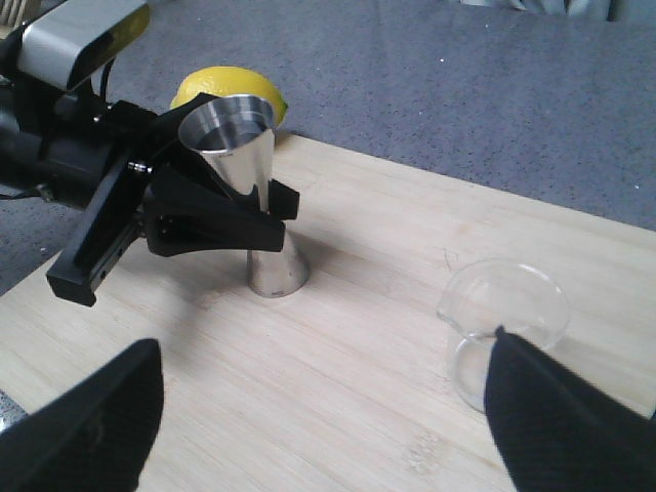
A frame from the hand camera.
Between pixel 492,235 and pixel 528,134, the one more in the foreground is pixel 492,235.
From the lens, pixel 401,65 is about 53.1 centimeters away.
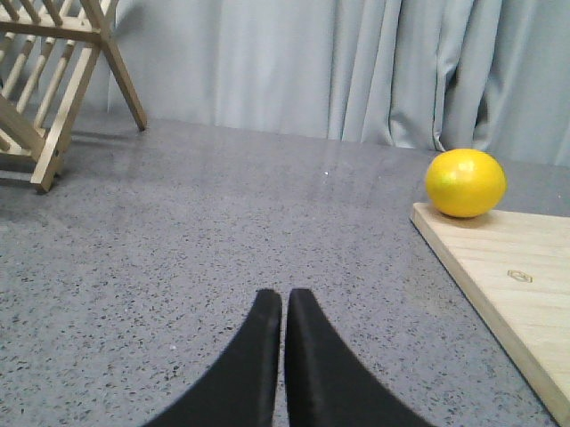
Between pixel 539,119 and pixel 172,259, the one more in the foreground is pixel 172,259.
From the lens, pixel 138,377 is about 21.8 centimeters away.
